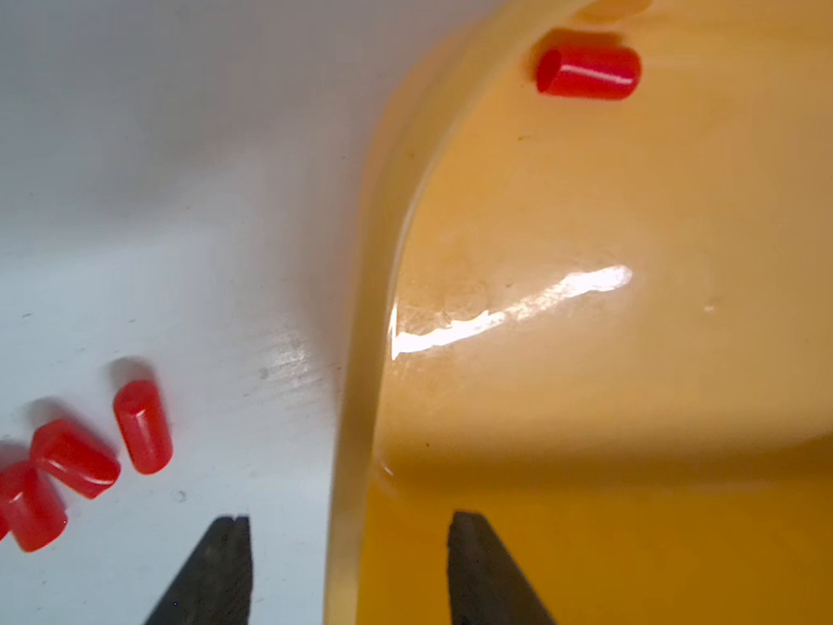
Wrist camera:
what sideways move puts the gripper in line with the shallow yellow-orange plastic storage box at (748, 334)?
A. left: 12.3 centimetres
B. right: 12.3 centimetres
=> B
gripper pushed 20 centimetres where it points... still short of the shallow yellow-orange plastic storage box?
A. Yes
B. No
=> B
